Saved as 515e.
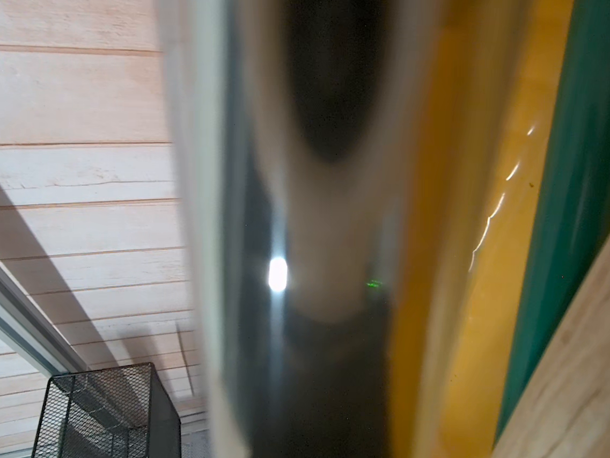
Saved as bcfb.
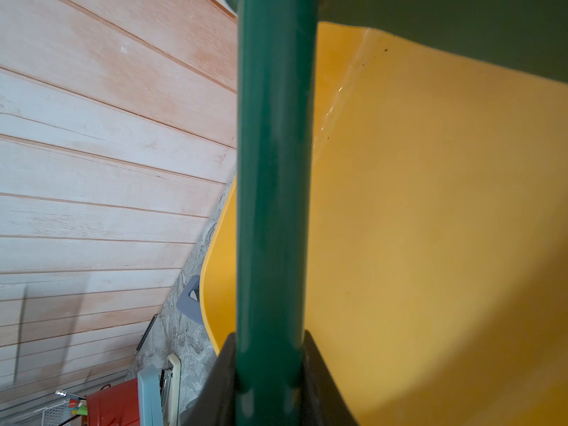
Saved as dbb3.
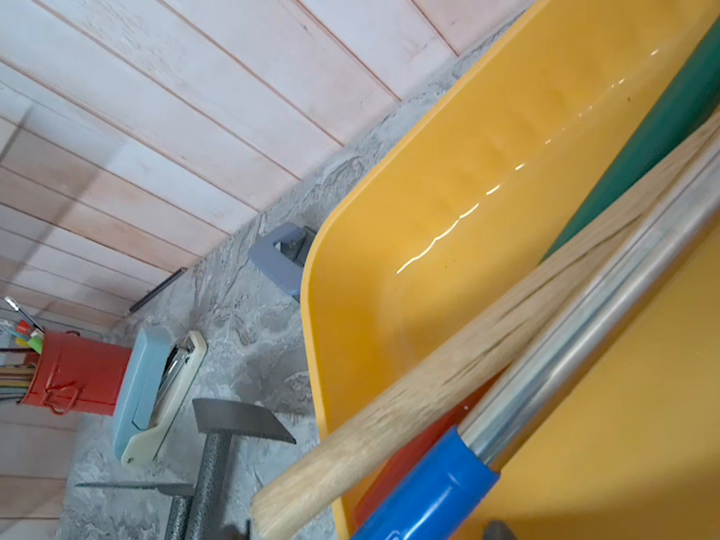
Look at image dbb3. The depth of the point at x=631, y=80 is 0.269 m.
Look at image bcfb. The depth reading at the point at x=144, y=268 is 0.457 m.
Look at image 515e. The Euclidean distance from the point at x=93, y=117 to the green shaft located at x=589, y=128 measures 0.307 m.
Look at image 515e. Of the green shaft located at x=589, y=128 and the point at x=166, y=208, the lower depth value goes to the green shaft located at x=589, y=128.
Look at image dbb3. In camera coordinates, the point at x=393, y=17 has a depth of 0.392 m.
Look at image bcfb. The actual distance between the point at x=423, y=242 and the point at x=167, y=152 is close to 0.321 m.
